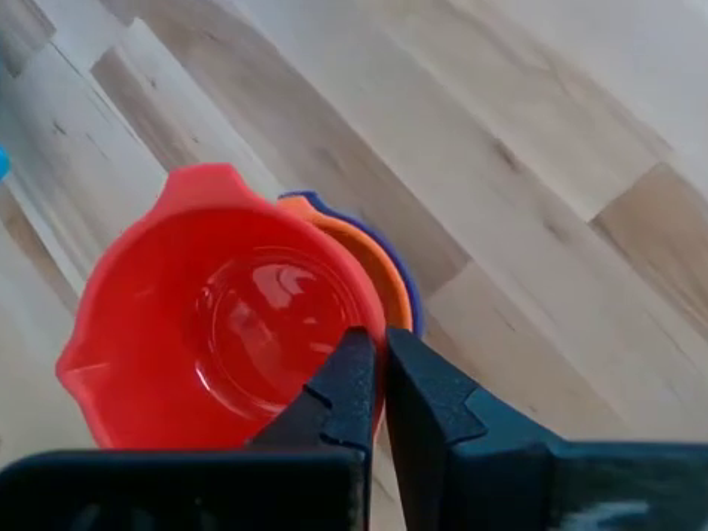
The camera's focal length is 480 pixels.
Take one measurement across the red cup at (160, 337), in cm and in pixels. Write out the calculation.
True size ≈ 7.2 cm
Edge pixels: (72, 394), (324, 234)
Apparent size = √((324 − 72)² + (394 − 234)²) = 299 px
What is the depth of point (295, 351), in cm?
13.7
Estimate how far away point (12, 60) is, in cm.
30.7
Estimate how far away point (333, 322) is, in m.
0.134
